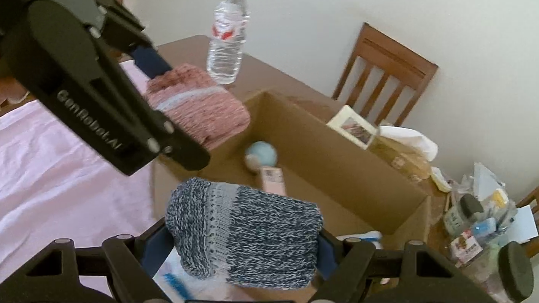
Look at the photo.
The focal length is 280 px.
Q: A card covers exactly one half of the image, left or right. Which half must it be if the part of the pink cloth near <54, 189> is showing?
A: right
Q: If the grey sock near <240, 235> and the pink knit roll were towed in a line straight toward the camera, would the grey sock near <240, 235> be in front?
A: yes
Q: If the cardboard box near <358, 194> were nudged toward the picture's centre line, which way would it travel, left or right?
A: left
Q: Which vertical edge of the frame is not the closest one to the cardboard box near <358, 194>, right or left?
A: left
